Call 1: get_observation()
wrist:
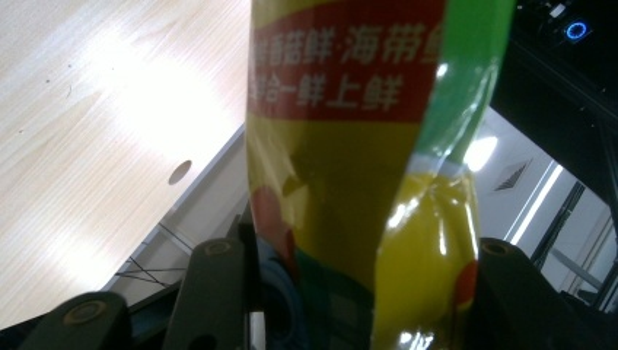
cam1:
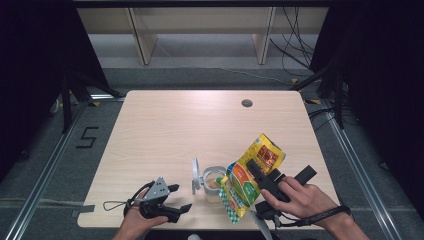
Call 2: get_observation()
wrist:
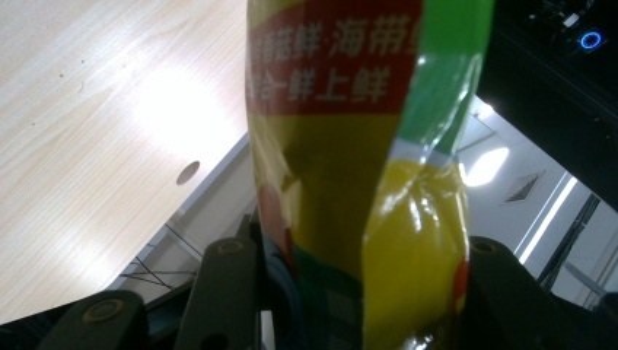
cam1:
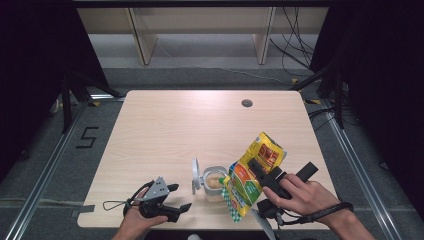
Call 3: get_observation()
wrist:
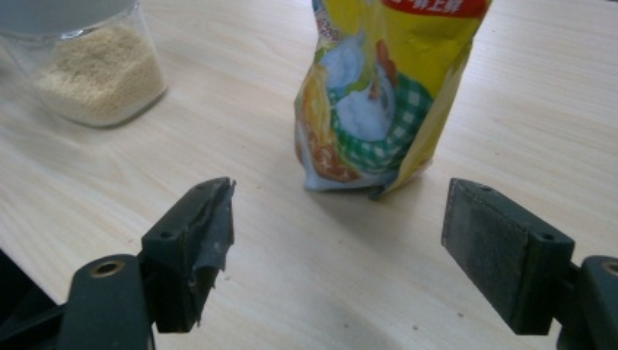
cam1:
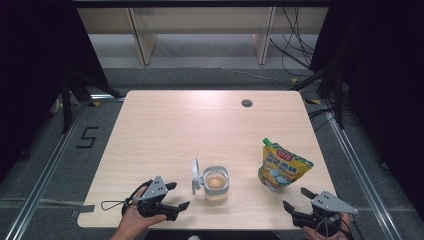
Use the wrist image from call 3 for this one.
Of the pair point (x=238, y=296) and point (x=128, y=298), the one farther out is point (x=238, y=296).
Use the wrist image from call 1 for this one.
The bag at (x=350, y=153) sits 5.3 cm from the camera.
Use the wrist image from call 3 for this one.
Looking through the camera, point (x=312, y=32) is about 32.6 cm away.
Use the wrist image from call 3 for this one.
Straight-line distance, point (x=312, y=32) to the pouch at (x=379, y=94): 23.1 cm.
